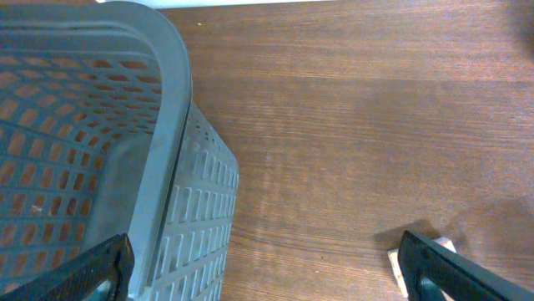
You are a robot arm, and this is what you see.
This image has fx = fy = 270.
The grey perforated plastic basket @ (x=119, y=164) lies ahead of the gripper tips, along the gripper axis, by 32.6 cm.
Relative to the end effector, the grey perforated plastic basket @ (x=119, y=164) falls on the left.
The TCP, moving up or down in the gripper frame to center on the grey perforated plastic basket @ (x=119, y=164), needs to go 14.7 cm down.
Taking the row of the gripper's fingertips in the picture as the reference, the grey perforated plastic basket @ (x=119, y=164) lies above it.
